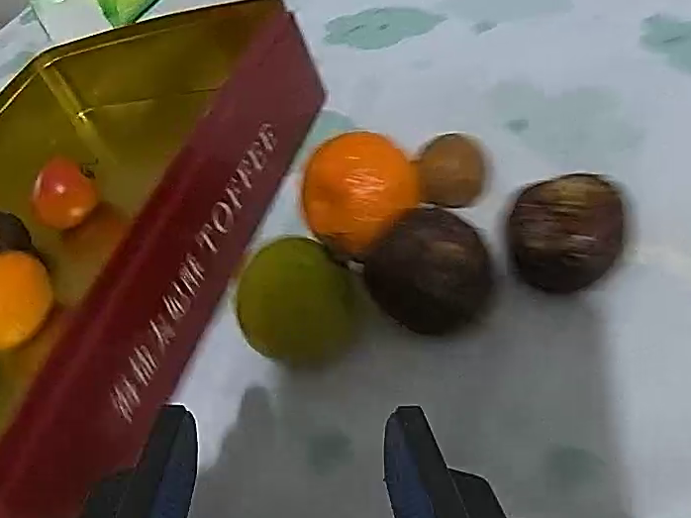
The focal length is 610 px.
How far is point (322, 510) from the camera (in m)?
0.147
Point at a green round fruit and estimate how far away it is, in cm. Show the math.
Position in the image: (299, 302)
Edge pixels: (297, 236), (297, 365)
Apparent size = 365 - 236 = 129 px
Physical size: about 3.6 cm
Distance = focal length * physical size / apparent size = 610 * 3.6 / 129 = 17.0 cm
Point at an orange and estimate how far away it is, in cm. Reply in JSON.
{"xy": [359, 181], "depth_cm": 17.7}
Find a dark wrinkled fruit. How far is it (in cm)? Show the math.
Position in the image: (431, 275)
Edge pixels: (387, 230), (478, 316)
Apparent size = sqrt((478 - 387)^2 + (316 - 230)^2) = 125 px
Physical size: about 3.4 cm
Distance = focal length * physical size / apparent size = 610 * 3.4 / 125 = 16.6 cm
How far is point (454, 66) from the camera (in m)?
0.251
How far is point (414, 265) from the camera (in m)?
0.160
